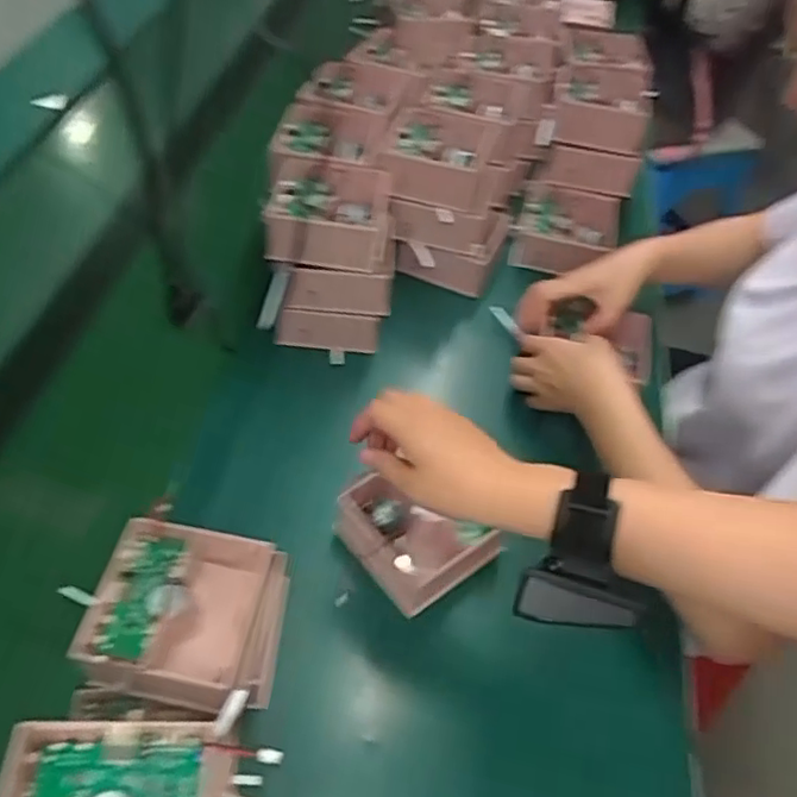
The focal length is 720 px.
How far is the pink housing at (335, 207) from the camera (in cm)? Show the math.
Endpoints: (263, 217), (390, 217)
Real span ≈ 12.7 cm
Apparent span = 390 - 263 = 127 px
Distance = focal length × real span / apparent span = 720 × 12.7 / 127 = 72.0 cm
